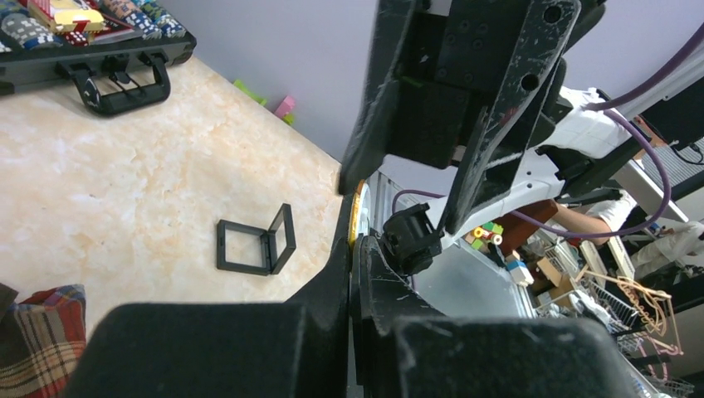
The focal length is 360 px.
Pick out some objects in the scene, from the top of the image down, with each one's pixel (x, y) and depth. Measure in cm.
1. poker chip: [139, 20]; 51.5 cm
2. poker chip: [26, 31]; 38.3 cm
3. poker chip: [75, 39]; 42.8 cm
4. black carrying case: [22, 70]; 37.6 cm
5. pink toy block: [287, 104]; 75.2 cm
6. wire basket: [559, 254]; 301.9 cm
7. cardboard box: [545, 265]; 302.5 cm
8. cardboard box: [566, 284]; 288.3 cm
9. wire basket: [623, 315]; 277.2 cm
10. plaid cloth: [43, 337]; 25.4 cm

